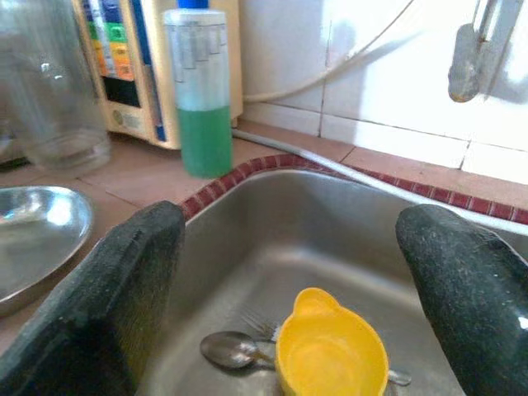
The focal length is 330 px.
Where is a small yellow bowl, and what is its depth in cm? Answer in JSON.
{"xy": [331, 352], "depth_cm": 36.4}
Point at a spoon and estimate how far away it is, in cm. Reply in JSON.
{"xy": [232, 350], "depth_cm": 37.6}
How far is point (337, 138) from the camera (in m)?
0.486
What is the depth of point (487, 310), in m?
0.063
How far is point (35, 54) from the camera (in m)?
0.337
